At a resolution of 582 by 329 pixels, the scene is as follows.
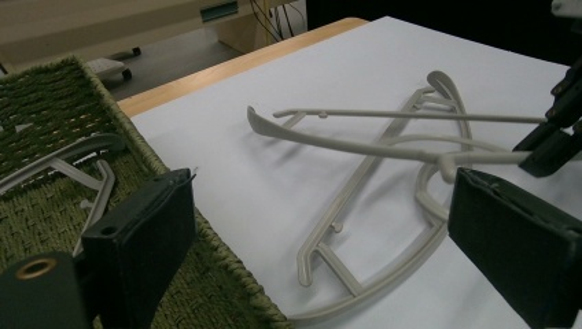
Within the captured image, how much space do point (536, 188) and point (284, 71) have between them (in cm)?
37.2

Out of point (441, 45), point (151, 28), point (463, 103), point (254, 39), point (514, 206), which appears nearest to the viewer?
point (514, 206)

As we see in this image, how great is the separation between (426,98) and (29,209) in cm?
47.9

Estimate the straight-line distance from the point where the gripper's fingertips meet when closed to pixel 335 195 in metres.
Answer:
0.195

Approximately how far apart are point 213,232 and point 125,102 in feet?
1.408

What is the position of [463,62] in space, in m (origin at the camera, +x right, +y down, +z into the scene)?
(0.294, -0.175, 0.506)

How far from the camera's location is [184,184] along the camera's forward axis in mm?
87

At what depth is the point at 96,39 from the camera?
119.1 cm

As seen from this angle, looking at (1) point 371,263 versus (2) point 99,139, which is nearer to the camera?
(1) point 371,263

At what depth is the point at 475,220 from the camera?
0.272ft

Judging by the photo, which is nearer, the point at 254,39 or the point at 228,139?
the point at 228,139

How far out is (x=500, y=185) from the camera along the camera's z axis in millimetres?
78

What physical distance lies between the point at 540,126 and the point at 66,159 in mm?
444

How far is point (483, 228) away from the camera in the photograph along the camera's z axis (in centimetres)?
8.0

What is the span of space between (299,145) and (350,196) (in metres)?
0.094

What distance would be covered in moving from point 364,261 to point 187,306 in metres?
0.145

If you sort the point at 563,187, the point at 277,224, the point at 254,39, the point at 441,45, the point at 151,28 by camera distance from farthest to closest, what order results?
the point at 254,39 → the point at 151,28 → the point at 441,45 → the point at 563,187 → the point at 277,224

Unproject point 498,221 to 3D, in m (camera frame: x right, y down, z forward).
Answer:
(0.052, 0.014, 0.074)

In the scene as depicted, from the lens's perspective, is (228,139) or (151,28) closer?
(228,139)

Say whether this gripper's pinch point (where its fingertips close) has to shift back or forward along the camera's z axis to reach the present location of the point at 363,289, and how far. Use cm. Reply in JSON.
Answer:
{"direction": "forward", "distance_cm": 11.4}

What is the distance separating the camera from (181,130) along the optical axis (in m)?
0.387

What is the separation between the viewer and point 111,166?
0.333 meters

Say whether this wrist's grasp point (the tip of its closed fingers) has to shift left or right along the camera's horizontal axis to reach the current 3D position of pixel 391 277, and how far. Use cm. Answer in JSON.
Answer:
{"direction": "right", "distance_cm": 6.9}

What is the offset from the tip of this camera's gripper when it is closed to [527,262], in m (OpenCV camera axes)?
(0.044, 0.015, -0.046)

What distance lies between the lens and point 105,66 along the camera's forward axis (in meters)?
1.619

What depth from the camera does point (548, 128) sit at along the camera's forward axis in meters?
0.243

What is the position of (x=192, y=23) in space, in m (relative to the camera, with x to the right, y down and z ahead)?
(-0.477, -0.678, 1.429)
